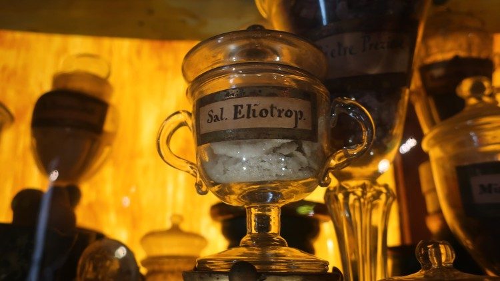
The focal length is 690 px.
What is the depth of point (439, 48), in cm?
81.9
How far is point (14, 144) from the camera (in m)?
0.893
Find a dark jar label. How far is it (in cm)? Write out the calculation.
Position in the image: (257, 114)
Endpoints: (195, 117), (315, 113)
Size in pixels = sqrt((315 - 195)^2 + (117 - 113)^2) = 120 px
Real size: about 10.0 cm
Depth = focal length * real size / size in pixels = 690 * 10.0 / 120 = 57.5 cm
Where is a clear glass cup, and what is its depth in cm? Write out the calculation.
Position in the image: (261, 137)
Endpoints: (253, 29), (271, 271)
Size in pixels = sqrt((271 - 253)^2 + (271 - 29)^2) = 243 px
Real size: about 20.6 cm
Depth = focal length * real size / size in pixels = 690 * 20.6 / 243 = 58.5 cm
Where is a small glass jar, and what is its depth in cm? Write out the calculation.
Position in the image: (75, 119)
Endpoints: (61, 183), (89, 54)
Size in pixels = sqrt((89 - 61)^2 + (183 - 54)^2) = 132 px
Real size: about 16.4 cm
Depth = focal length * real size / size in pixels = 690 * 16.4 / 132 = 85.7 cm
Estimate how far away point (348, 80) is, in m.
0.691
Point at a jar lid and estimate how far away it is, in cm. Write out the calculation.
Position in the image: (254, 52)
Endpoints: (186, 54), (321, 50)
Size in pixels = sqrt((321 - 186)^2 + (54 - 50)^2) = 135 px
Real size: about 12.1 cm
Depth = focal length * real size / size in pixels = 690 * 12.1 / 135 = 61.8 cm
